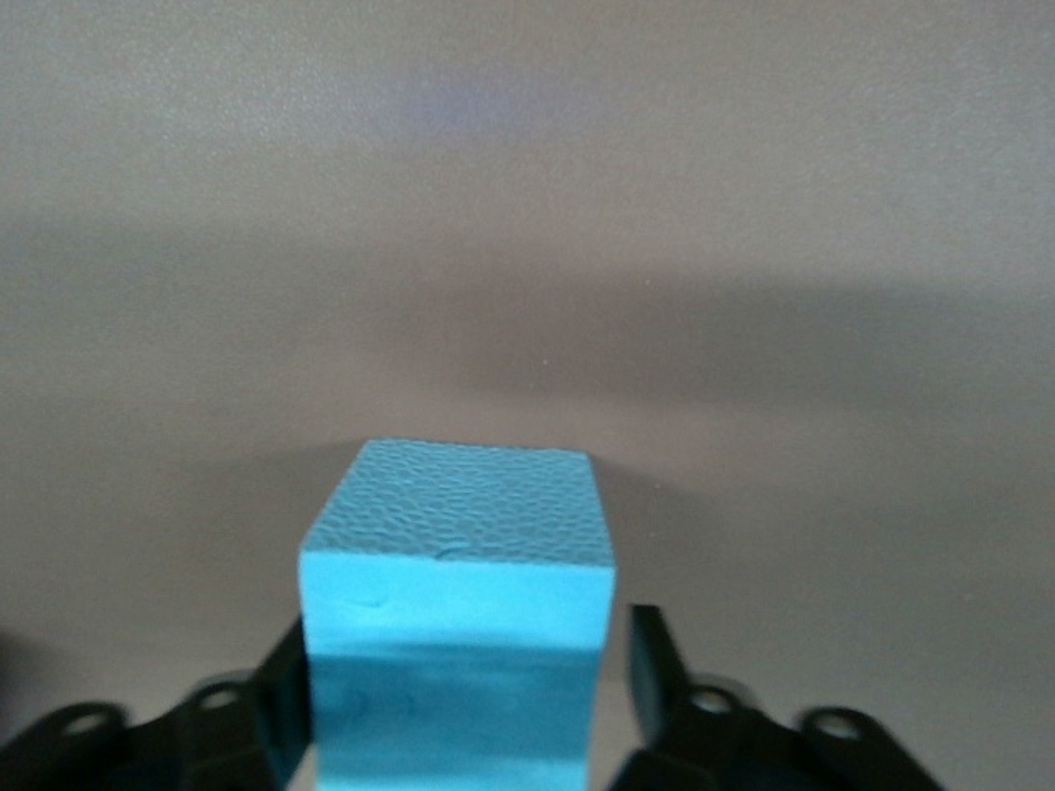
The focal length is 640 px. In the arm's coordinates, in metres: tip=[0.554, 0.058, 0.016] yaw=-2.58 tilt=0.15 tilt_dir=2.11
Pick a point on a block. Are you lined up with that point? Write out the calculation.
Block: at (454, 627)
Where the gripper would land: (489, 630)
Gap right in the picture ≈ -0.005 m
Gap up in the picture ≈ 0.027 m
Picture right, in the arm's axes = (cos(yaw), sin(yaw)) = (cos(-2.58), sin(-2.58)) = (-0.846, -0.533)
Picture up, in the arm's axes = (-sin(yaw), cos(yaw)) = (0.533, -0.846)
Move = gap right · picture right + gap up · picture up = -0.005 · (-0.846, -0.533) + 0.027 · (0.533, -0.846) = (0.019, -0.020) m
Target = tip + move = (0.554, 0.058) + (0.019, -0.020) = (0.573, 0.038) m
Distance to move = √(0.019² + (-0.020)²) = 0.028 m
Lined up (within 0.02 m)? 0.028 ≥ 0.02, so no
